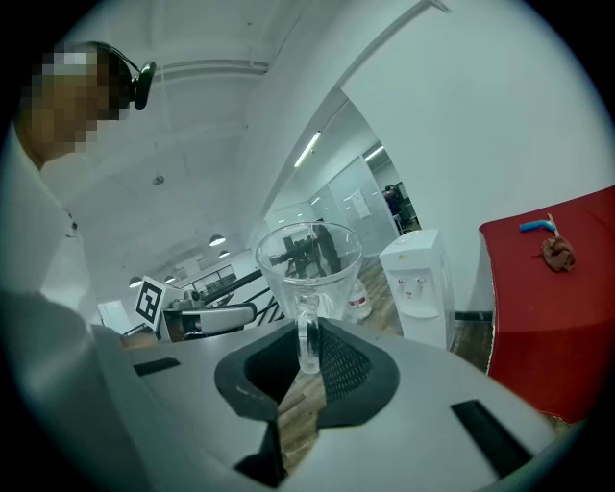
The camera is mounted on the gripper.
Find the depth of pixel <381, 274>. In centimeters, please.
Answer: 237.6 centimeters
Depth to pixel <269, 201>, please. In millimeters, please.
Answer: 2727 millimeters
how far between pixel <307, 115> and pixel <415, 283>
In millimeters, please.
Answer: 1700 millimeters
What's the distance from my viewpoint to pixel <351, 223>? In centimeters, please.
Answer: 381.3 centimeters
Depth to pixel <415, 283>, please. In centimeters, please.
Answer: 65.5 centimeters
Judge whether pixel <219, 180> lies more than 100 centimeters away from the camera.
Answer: yes
